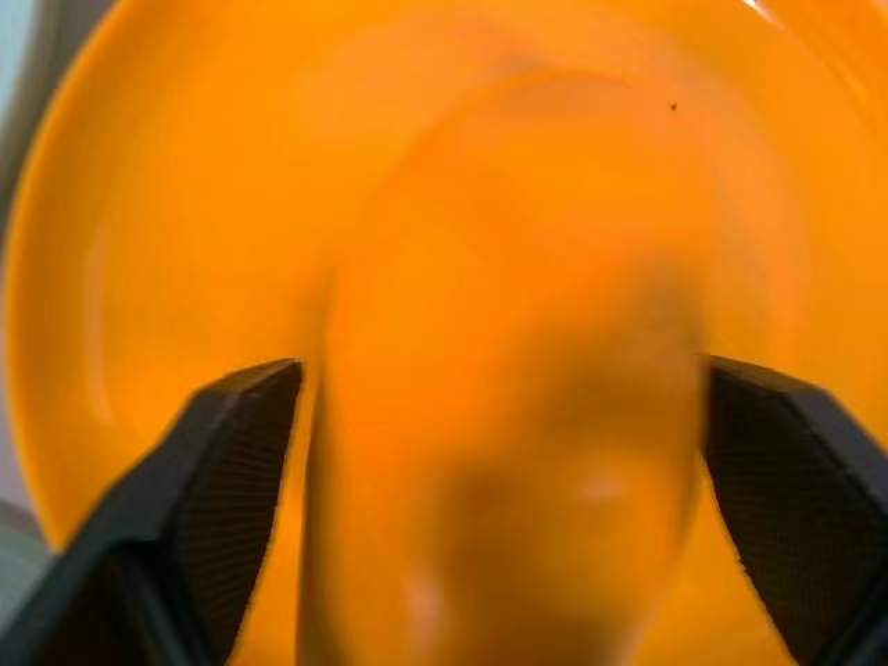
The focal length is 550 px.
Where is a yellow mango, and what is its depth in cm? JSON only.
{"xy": [515, 375], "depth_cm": 7.2}
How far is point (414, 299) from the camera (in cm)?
7.4
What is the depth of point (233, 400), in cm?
7.2
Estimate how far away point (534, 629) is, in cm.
6.8
